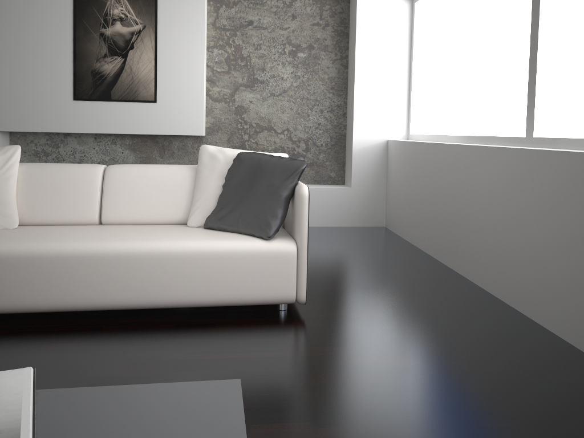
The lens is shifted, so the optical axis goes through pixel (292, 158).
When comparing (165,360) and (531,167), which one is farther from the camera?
(531,167)

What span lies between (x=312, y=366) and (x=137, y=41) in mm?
3592

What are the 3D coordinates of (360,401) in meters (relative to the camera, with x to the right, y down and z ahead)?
(0.24, 0.84, 1.74)

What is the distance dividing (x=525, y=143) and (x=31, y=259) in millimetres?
2742

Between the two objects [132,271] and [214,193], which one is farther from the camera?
[214,193]

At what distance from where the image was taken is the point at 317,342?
2.23 metres

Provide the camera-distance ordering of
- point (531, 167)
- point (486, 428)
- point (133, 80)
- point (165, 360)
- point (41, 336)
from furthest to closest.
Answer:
point (133, 80), point (531, 167), point (41, 336), point (165, 360), point (486, 428)

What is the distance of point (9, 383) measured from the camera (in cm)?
118

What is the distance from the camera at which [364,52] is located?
4.90 m

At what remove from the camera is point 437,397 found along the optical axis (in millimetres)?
1785

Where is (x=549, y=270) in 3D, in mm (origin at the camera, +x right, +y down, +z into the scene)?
(1248, 542, 2434)

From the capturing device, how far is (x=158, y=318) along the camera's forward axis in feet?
8.08

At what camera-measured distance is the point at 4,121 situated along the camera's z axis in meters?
4.54

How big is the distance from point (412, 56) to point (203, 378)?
12.6ft

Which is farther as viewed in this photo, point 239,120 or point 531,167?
point 239,120

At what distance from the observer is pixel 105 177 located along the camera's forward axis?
2.96 meters

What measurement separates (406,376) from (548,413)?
488 mm

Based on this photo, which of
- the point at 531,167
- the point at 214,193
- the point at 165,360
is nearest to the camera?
the point at 165,360

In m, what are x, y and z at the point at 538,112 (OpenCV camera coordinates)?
(1.43, -0.27, 2.92)

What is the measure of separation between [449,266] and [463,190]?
1.90ft

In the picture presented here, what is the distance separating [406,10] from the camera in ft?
16.2

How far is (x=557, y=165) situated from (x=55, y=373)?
2342mm

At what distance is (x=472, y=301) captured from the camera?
2.82 m
